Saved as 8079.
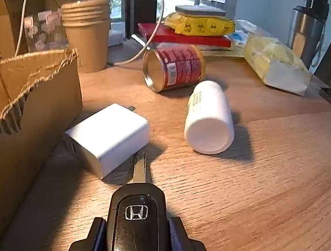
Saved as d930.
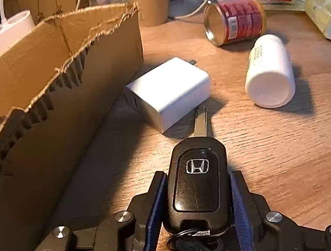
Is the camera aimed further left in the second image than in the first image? Yes
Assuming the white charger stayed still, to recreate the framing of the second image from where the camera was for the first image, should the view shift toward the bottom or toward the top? Toward the bottom
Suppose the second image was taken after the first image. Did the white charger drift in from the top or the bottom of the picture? The bottom
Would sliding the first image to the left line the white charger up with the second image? No
